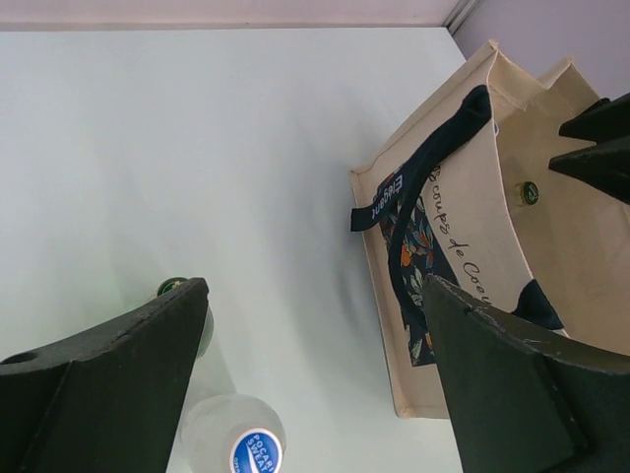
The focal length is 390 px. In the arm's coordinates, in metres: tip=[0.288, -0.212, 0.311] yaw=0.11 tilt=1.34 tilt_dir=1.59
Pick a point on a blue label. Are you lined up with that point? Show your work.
Blue label: pixel (257, 453)
Spot straight below the gripper: (219, 372)
Offset right in the image ~ 0.004 m
Offset up in the image ~ -0.065 m
Image right, in the arm's axes = (cos(yaw), sin(yaw)) = (cos(0.11), sin(0.11)) = (0.994, 0.110)
Image up, in the arm's axes = (-sin(yaw), cos(yaw)) = (-0.110, 0.994)
Move = offset right * image right + offset up * image up = 0.004 * (0.994, 0.110) + (-0.065) * (-0.110, 0.994) = (0.011, -0.064) m
Goal = tip + move = (0.288, -0.212) + (0.011, -0.064) = (0.299, -0.276) m
Distance to move = sqrt(0.011**2 + (-0.064)**2) = 0.065 m
Lined up (within 0.02 m)? 0.065 >= 0.02, so no
